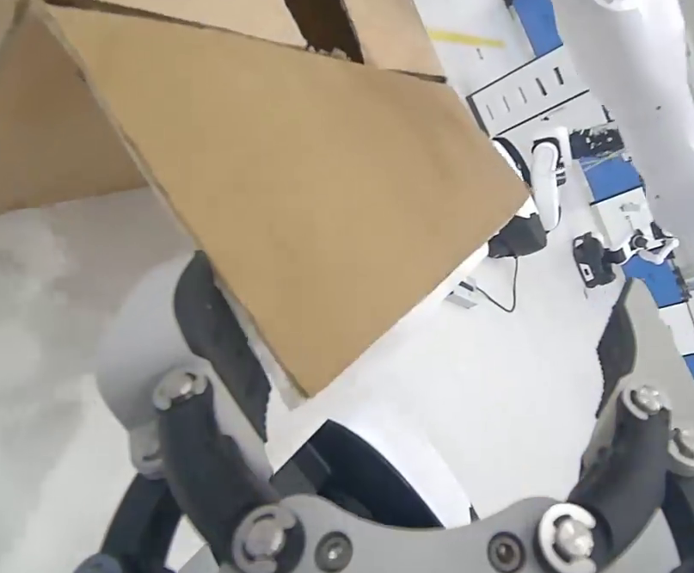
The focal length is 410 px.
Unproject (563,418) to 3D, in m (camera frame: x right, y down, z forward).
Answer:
(1.396, 0.869, 2.504)

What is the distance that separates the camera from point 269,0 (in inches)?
6.91

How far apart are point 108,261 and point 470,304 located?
5.897ft

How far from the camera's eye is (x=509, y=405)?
192.4cm

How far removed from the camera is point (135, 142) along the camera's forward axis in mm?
115

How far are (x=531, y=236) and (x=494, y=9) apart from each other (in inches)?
168.45

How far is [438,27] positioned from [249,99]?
133.14 inches

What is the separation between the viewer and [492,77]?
3.648m

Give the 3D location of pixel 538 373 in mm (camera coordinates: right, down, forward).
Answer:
(1169, 543, 2389)

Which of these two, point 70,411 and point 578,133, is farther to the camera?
point 578,133

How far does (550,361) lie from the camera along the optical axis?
2.648m

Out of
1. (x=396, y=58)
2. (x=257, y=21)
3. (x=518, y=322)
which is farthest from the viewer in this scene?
(x=518, y=322)

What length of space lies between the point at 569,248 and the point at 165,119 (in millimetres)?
4811

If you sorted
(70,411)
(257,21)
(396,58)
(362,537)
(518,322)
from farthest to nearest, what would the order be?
(518,322) → (396,58) → (70,411) → (257,21) → (362,537)

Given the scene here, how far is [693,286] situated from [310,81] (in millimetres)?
7765

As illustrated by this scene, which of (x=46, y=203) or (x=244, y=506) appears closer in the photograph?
(x=244, y=506)

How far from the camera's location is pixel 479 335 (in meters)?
1.906

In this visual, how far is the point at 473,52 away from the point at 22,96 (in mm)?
4041

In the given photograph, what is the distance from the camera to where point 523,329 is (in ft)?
7.957

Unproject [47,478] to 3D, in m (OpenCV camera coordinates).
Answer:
(-0.140, 0.090, 0.216)

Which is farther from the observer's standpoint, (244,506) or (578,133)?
(578,133)

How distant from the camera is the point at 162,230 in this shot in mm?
296

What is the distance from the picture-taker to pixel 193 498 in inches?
2.78
